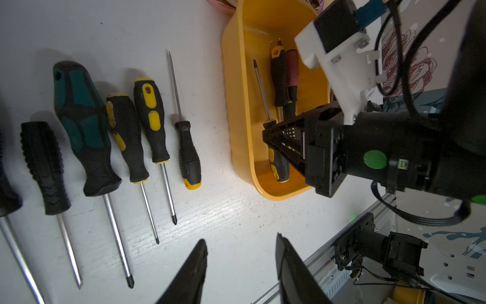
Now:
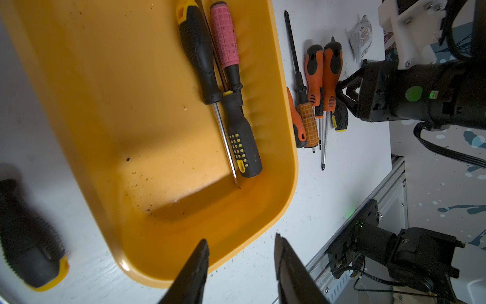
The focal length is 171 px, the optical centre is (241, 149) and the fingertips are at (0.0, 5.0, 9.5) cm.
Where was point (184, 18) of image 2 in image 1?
[277, 55]
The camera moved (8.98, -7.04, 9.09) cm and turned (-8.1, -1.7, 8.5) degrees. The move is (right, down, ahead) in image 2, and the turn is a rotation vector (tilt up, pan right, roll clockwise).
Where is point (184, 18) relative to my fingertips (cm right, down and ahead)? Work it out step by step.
Same point in image 1: (277, 55)
Lens distortion: small
With the camera's turn undone = (277, 55) rotated by (8.1, 1.7, -8.5) degrees = (268, 15)
Parallax in x = 268 − 184 = 84 px
Pixels from centre = 268 − 241 = 27 px
Depth = (focal length × move right − pixels from centre × move ahead) ÷ parallax = (171 × 8.98 − 27 × 9.09) ÷ 84 = (1535.58 − 245.43) ÷ 84 = 1290.15 ÷ 84 = 15.4 cm
Right of the camera ≈ -5.3 cm
Down from the camera ≈ -11.1 cm
From the fingertips = (right, down, depth) − fingertips = (-5.3, -11.1, 15.4) − (0.0, 5.0, 9.5) = (-5.3, -16.1, 5.9) cm
Would closing now pinch that exact spot? no
